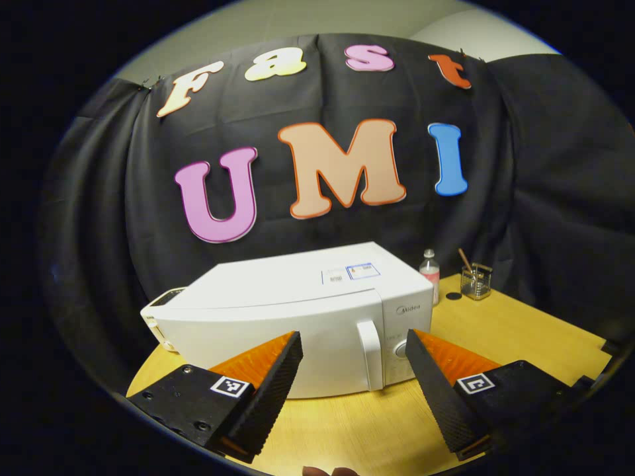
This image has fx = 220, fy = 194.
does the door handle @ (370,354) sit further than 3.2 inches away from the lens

Yes.

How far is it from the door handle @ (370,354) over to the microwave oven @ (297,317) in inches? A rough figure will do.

4 inches.

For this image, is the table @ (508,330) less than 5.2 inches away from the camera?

No.

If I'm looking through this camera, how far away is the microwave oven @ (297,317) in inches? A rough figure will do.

8 inches.

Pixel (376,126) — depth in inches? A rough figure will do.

21 inches.

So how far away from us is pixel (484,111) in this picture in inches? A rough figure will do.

19 inches.

